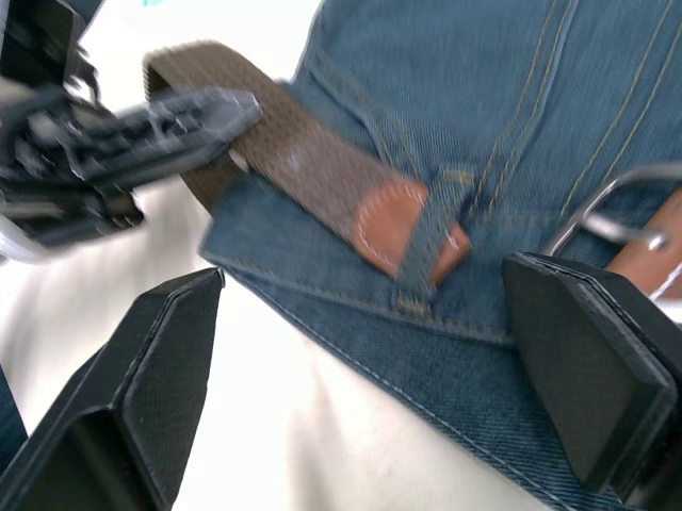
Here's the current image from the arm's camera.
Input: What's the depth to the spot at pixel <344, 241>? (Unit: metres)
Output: Looks like 0.15m.
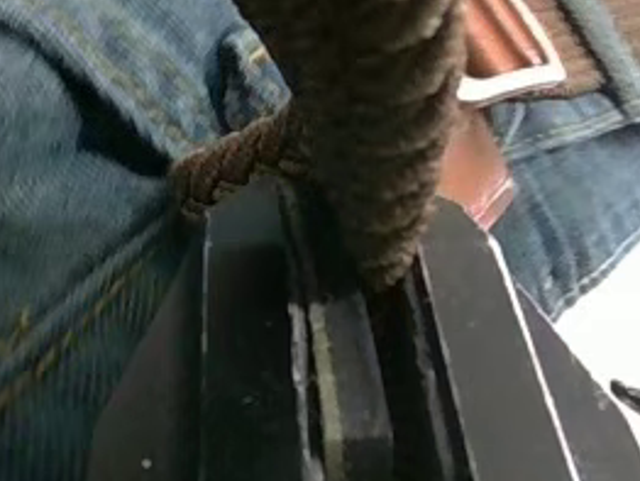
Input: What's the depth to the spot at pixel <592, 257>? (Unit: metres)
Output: Looks like 0.21m.
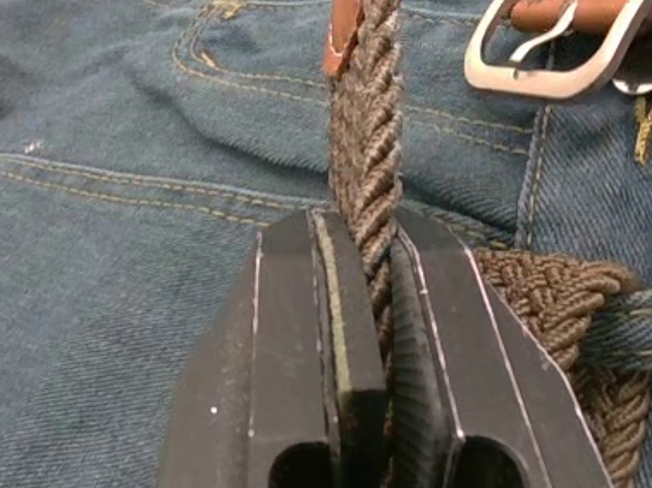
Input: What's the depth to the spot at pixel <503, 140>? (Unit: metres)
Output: Looks like 0.15m.
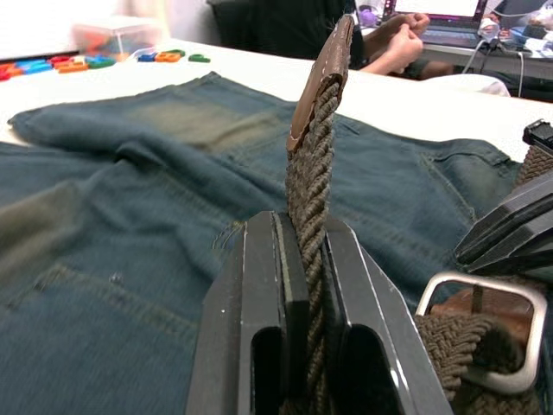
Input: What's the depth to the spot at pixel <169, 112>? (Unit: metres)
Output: Looks like 0.40m.
